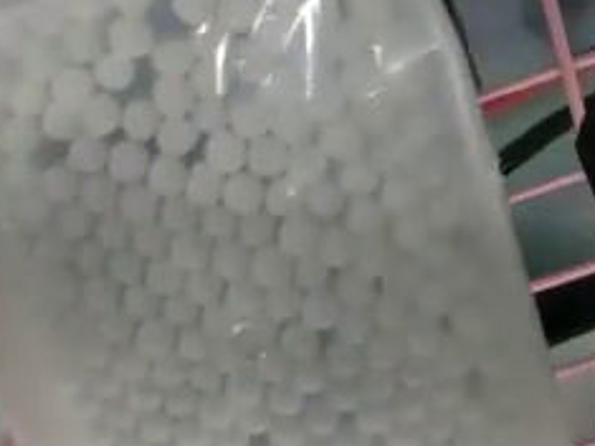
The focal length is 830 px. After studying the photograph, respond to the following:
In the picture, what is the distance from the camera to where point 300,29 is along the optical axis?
82 millimetres

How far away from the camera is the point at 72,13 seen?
8.0cm

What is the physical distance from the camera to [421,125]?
0.288 ft

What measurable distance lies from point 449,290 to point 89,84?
0.149ft

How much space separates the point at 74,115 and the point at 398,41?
0.110ft

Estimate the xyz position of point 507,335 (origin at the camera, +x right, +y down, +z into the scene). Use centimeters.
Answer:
(2.3, 1.2, 9.8)

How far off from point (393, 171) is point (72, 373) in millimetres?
42

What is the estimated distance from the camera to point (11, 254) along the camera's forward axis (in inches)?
3.44

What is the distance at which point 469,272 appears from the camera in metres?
0.10

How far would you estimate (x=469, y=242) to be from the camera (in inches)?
3.67

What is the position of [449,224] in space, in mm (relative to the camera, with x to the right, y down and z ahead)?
(16, 0, 92)

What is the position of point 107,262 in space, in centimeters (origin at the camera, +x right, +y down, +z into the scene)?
(-2.1, 0.4, 9.0)

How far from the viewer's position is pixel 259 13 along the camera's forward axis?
0.08 meters

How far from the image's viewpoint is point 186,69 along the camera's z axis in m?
0.08

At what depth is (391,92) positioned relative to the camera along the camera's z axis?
0.09m
